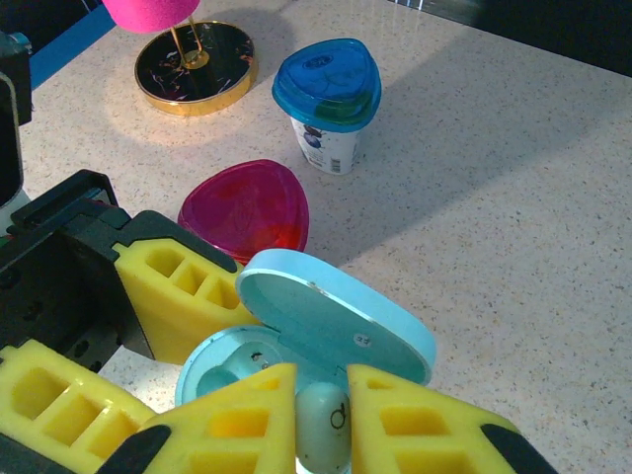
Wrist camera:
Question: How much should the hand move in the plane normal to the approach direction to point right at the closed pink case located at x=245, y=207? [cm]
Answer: The in-plane displacement from the gripper axis to the closed pink case located at x=245, y=207 amounts to 5.5 cm left and 3.1 cm down.

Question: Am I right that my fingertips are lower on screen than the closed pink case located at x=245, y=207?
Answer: Yes.

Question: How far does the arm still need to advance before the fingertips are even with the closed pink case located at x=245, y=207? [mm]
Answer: Approx. 196 mm.

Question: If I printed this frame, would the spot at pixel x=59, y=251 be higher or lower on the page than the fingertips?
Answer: The spot at pixel x=59, y=251 is higher in the frame.

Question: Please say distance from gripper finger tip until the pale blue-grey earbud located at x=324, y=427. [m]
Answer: The pale blue-grey earbud located at x=324, y=427 is 0.010 m away.

